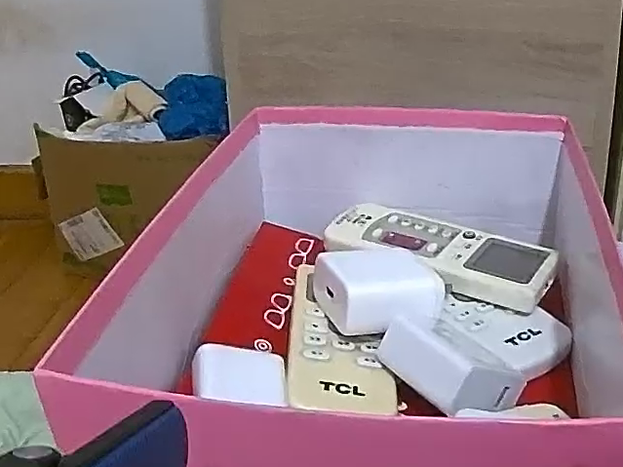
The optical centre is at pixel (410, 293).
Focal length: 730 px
Question: Tell me the x, y and z of the white TCL-marked remote control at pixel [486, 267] as seen from the camera, in centimeters, with x right, y down, z forward.
Answer: 4.2, 1.3, 41.3

Question: With axes x right, y down, z forward, give the vector in centimeters that goes from the camera to the white charger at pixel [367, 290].
Answer: -2.3, 2.3, 36.2

Question: How is the white adapter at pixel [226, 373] positioned relative to the camera? Give its x, y, z in centimeters, where the axes are x right, y down, z forward.
Answer: -8.4, 5.9, 32.1

